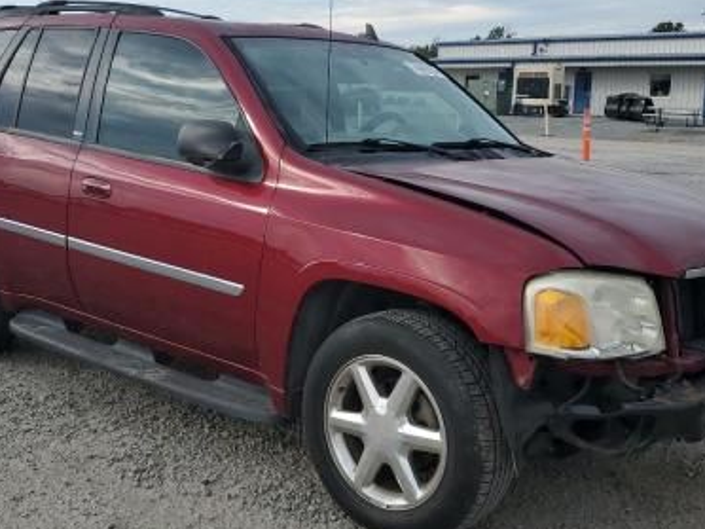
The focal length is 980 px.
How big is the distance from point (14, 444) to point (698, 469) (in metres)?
2.85

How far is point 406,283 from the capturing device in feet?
10.5

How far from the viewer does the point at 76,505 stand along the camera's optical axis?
3.55m

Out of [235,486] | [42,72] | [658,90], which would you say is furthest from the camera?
[658,90]

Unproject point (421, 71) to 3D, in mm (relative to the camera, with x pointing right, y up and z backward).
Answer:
(341, 955, -4865)

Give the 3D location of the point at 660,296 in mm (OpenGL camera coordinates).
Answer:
(973, -102, -3124)

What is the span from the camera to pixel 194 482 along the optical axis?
12.4 feet

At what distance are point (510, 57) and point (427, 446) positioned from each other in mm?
53894

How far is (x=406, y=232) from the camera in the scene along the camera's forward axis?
127 inches

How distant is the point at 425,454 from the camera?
3316 mm

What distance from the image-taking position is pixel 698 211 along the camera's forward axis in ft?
12.0

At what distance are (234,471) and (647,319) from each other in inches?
69.2

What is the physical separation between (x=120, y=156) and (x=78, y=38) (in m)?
0.80

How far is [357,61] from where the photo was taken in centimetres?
454

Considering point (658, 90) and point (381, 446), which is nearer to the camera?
point (381, 446)

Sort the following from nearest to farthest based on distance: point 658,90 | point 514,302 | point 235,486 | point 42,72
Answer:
point 514,302 < point 235,486 < point 42,72 < point 658,90

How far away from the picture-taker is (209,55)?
405cm

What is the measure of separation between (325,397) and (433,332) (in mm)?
497

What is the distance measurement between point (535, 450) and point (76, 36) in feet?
9.62

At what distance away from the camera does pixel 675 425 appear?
3.07 m

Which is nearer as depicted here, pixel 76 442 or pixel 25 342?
pixel 76 442

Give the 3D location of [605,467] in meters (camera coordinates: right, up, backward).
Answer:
(1.04, -0.83, -4.03)

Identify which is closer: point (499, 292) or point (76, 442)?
point (499, 292)
